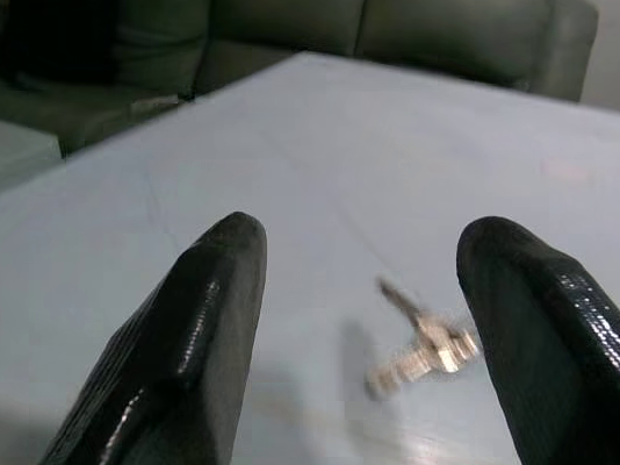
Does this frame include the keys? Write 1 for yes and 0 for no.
1
